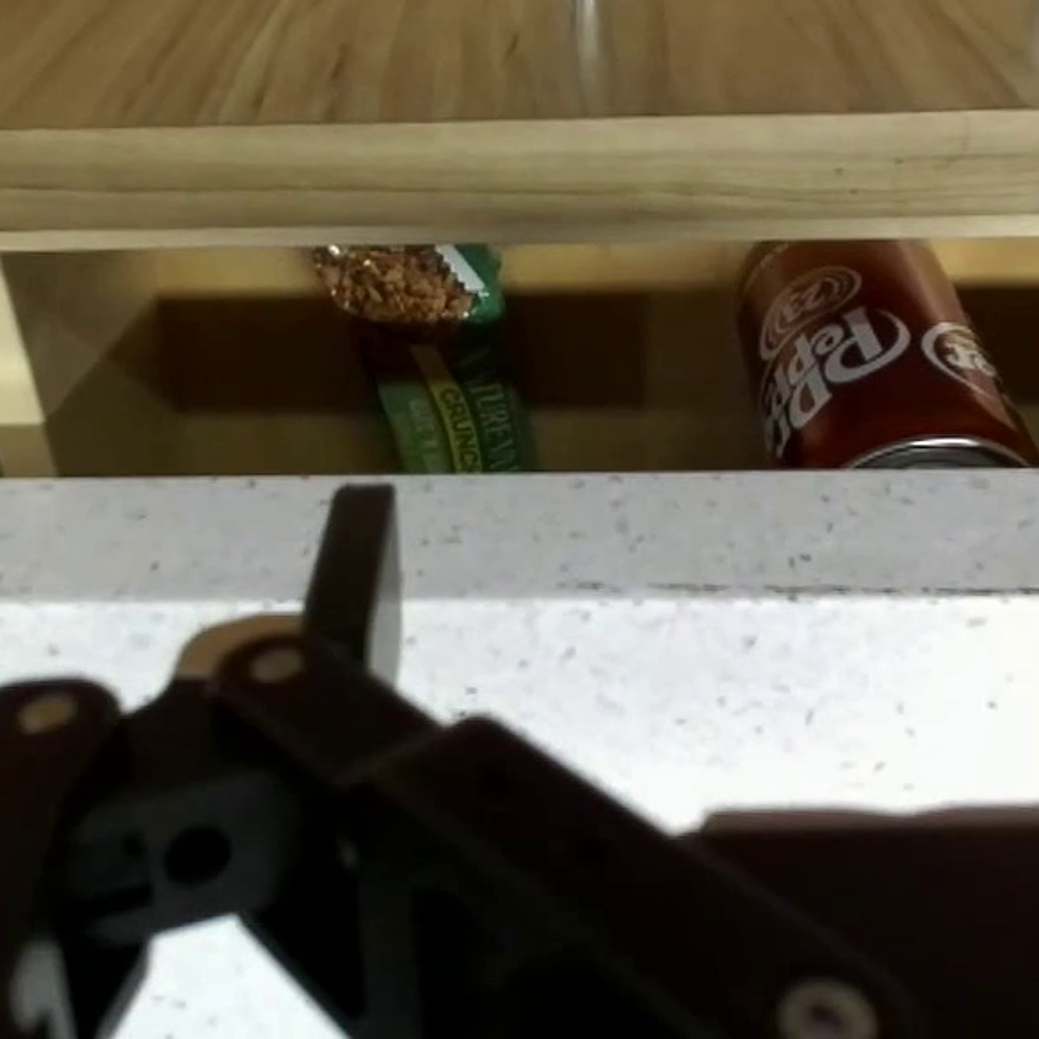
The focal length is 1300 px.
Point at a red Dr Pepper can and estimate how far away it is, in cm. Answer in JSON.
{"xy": [883, 395], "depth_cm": 27.9}
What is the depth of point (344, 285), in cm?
34.5
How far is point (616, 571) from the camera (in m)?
0.23
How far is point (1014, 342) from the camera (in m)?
0.36
